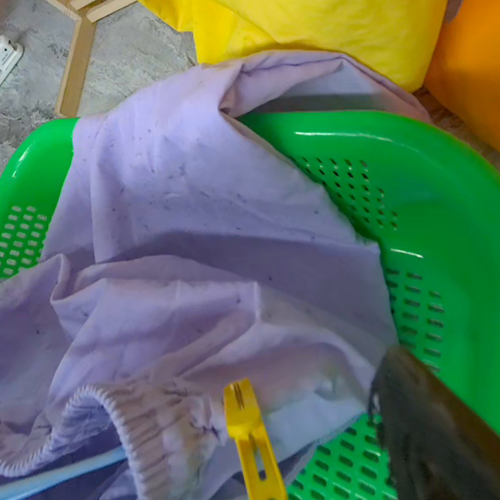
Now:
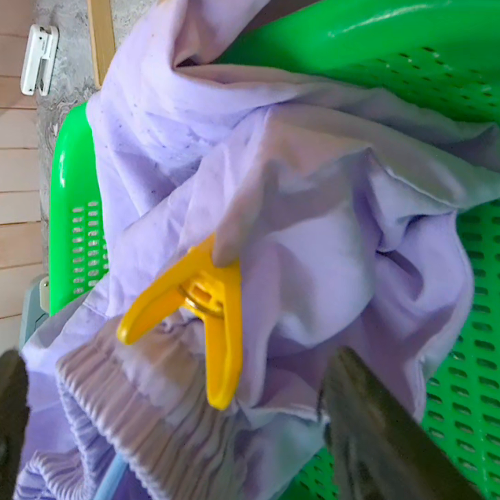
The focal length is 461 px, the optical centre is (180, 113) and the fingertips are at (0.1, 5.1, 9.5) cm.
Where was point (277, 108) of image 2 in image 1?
[264, 168]
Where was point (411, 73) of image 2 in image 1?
[344, 179]
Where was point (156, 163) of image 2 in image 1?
[124, 187]
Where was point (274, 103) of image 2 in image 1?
[264, 163]
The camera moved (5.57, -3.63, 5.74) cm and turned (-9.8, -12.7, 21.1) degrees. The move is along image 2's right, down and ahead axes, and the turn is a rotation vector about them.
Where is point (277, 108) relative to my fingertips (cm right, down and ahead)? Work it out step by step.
In image 1: (264, 168)
Lens distortion: small
Without the rotation = (264, 168) rotated by (9.8, 12.7, -21.1) degrees = (375, 35)
Parallax in x = 375 - 277 = 98 px
Pixels from centre = 375 - 180 = 195 px
Depth = (focal length · move right - pixels from centre · move ahead) / parallax = (461 · 5.57 - 195 · 5.74) / 98 = (2567.77 - 1119.3) / 98 = 1448.47 / 98 = 14.8 cm
Right of the camera = (x - centre x) · depth / focal length = (277 - 180) · 14.8 / 461 = 3.1 cm
Down from the camera = (y - centre y) · depth / focal length = (108 - 113) · 14.8 / 461 = -0.2 cm
Offset = (right, down, depth) - fingertips = (3.1, -0.2, 14.8) - (0.1, 5.1, 9.5) = (3.0, -5.3, 5.3) cm
If I closed now, would that point be between the fingertips? no
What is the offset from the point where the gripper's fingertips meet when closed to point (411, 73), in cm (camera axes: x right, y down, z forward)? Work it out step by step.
In image 1: (344, 179)
Lens distortion: small, but non-square pixels can throw off triangulation
Depth ≈ 14.7 cm
Right of the camera = (x - centre x) · depth / focal length = (411 - 180) · 14.7 / 461 = 7.4 cm
Down from the camera = (y - centre y) · depth / focal length = (73 - 113) · 14.7 / 461 = -1.3 cm
Offset = (right, down, depth) - fingertips = (7.4, -1.3, 14.7) - (0.1, 5.1, 9.5) = (7.3, -6.4, 5.2) cm
If I closed now, would that point be between the fingertips? no
